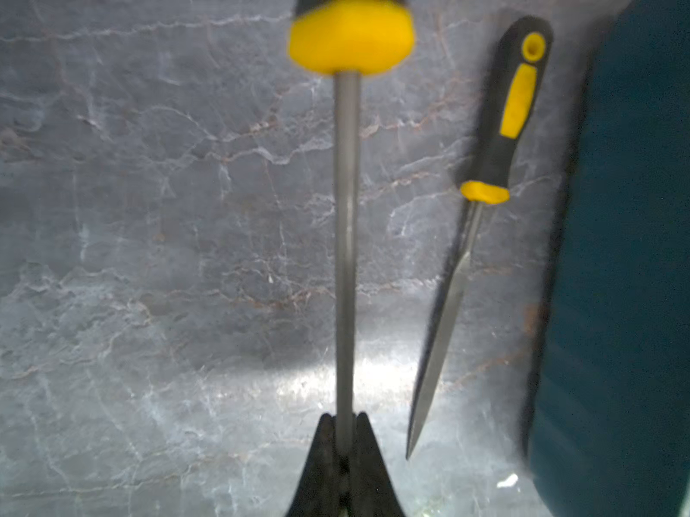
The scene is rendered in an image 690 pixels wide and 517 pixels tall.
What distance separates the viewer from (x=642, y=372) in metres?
0.086

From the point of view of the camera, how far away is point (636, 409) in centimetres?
8.7

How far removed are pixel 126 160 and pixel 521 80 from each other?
143mm

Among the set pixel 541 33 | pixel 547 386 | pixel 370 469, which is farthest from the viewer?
pixel 547 386

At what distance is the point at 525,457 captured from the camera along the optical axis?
0.480 ft

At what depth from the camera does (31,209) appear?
0.332 feet

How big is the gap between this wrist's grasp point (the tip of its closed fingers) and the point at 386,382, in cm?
4.0

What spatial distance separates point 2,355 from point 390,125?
0.169m

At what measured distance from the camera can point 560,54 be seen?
116 mm

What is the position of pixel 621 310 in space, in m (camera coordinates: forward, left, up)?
(0.094, -0.089, -0.016)

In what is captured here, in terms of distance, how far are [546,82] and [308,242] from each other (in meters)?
0.113

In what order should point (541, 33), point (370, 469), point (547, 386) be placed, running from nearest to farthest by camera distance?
point (370, 469)
point (541, 33)
point (547, 386)

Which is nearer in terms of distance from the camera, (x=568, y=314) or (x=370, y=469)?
(x=370, y=469)

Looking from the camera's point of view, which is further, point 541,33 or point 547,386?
point 547,386

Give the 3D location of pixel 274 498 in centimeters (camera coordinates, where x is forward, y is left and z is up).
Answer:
(13.1, 3.2, -10.3)

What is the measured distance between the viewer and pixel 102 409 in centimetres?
11.5

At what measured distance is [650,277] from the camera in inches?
3.38

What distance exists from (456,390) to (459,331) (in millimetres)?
28

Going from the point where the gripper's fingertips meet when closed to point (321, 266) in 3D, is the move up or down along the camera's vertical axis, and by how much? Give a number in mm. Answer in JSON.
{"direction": "up", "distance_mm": 48}

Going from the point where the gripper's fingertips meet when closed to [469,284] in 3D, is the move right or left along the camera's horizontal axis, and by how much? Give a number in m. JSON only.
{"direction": "right", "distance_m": 0.055}

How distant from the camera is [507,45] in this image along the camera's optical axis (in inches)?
4.14

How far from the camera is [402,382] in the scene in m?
0.130

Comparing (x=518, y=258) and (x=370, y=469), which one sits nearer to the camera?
(x=370, y=469)

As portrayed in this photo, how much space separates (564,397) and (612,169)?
81 millimetres

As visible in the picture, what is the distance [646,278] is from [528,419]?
8.9 centimetres

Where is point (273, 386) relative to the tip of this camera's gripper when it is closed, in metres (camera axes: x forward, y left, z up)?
(0.028, 0.030, 0.000)

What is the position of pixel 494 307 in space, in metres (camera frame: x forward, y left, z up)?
(0.130, -0.067, -0.021)
